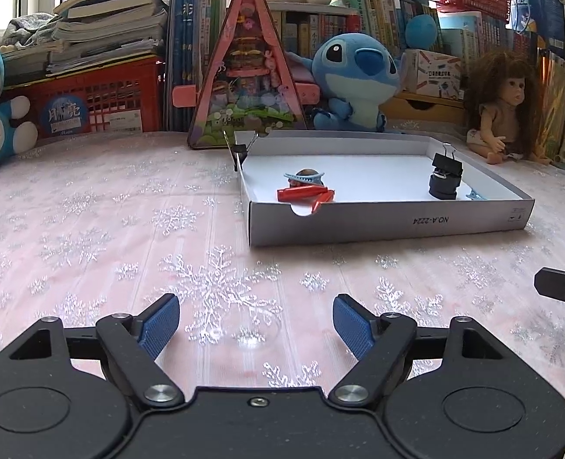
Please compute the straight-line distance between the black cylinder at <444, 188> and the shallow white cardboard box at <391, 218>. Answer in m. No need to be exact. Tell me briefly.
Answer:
Looks like 0.13 m.
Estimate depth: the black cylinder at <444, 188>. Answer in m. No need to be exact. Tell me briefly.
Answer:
Close to 0.32 m.
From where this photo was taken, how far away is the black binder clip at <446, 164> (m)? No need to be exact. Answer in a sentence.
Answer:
The depth is 0.32 m.
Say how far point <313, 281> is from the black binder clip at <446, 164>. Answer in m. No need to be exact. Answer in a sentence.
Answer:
It's about 0.22 m.
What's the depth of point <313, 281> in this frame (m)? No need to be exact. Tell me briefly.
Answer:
0.21 m.
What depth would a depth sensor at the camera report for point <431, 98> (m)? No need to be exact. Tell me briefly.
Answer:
0.59 m or so.
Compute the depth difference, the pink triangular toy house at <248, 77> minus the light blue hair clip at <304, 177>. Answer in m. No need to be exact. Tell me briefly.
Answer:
Looks like 0.14 m.
